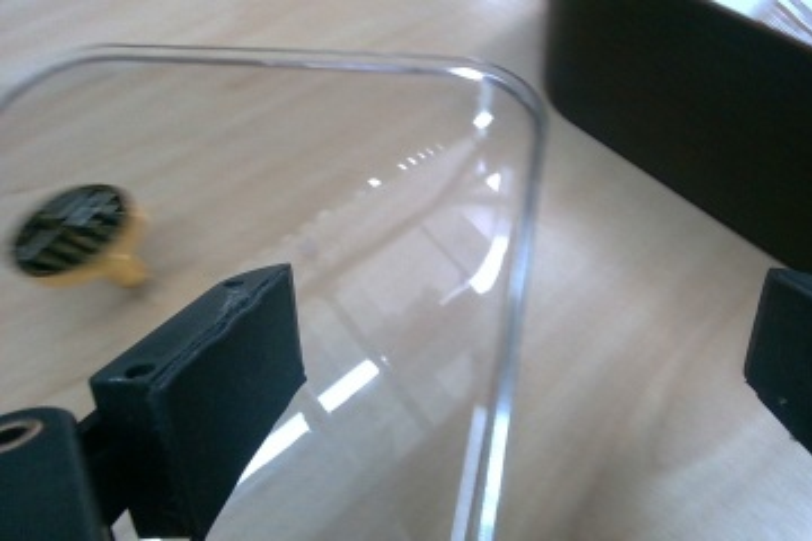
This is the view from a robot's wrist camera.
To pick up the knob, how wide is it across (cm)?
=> Approx. 3.3 centimetres
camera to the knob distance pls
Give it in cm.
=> Approx. 13.6 centimetres
